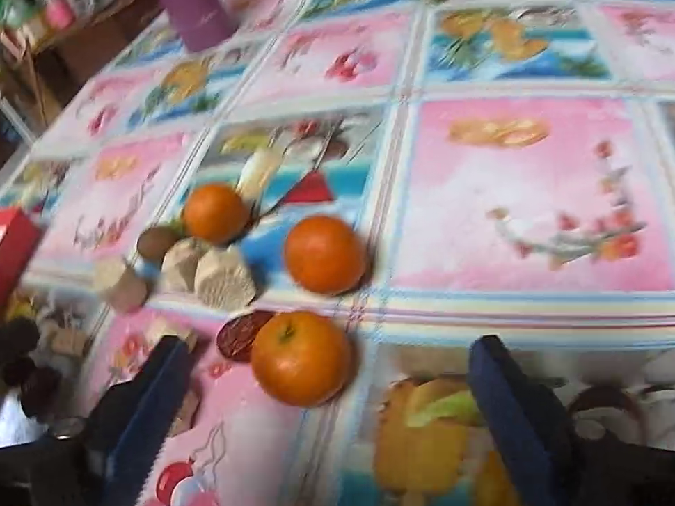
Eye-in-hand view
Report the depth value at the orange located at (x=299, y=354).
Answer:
136 mm
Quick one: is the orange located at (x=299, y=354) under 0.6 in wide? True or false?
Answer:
false
